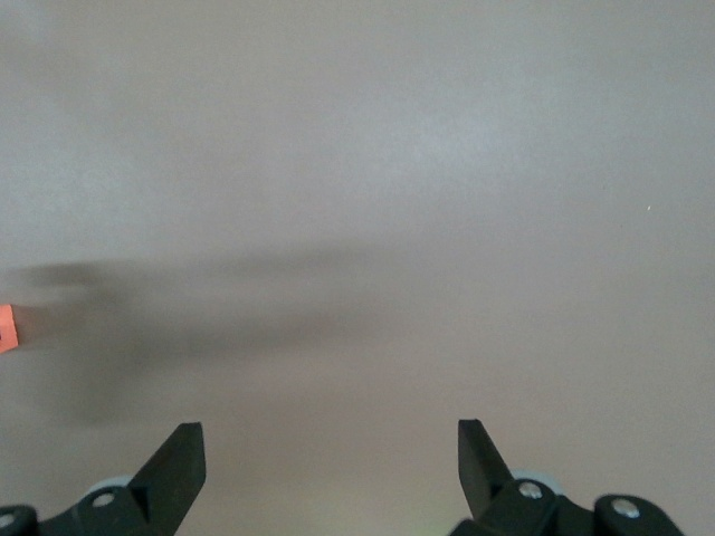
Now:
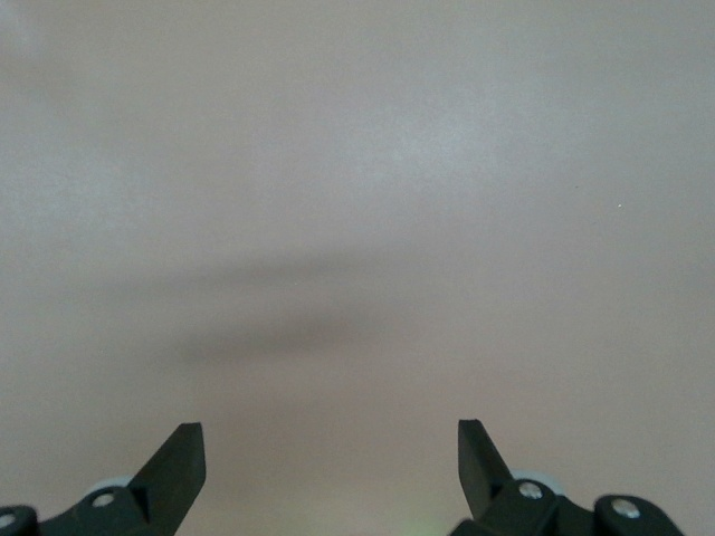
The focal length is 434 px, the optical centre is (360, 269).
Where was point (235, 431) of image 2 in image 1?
[243, 433]
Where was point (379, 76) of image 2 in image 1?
[399, 69]
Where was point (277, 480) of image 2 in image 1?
[285, 484]
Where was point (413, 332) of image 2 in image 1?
[429, 335]
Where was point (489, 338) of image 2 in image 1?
[508, 344]
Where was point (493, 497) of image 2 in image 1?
on the gripper
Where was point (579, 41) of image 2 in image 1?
[611, 34]
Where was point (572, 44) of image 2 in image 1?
[603, 37]
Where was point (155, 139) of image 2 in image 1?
[166, 131]
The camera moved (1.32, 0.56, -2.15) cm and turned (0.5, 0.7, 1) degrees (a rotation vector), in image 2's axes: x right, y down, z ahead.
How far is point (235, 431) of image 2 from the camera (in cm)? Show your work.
Same point in image 1: (243, 433)
Lens distortion: small
Without the rotation = (243, 433) rotated by (-0.5, -0.7, -1) degrees = (240, 440)
Shift in y = 440 - 431 = 9 px, too small to triangulate
Depth by eye: about 67.1 cm
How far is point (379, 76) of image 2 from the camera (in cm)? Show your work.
Same point in image 1: (399, 69)
Lens distortion: small
Without the rotation = (399, 69) rotated by (-0.5, -0.7, -1) degrees = (390, 73)
Shift in x = 390 - 379 = 11 px
Pixels from centre = 390 - 360 = 30 px
Depth = (focal length * move right - pixels from centre * move ahead) / shift = (434 * 1.32 - 30 * (-2.15)) / 11 = (572.88 - (-64.5)) / 11 = 637.38 / 11 = 57.9 cm
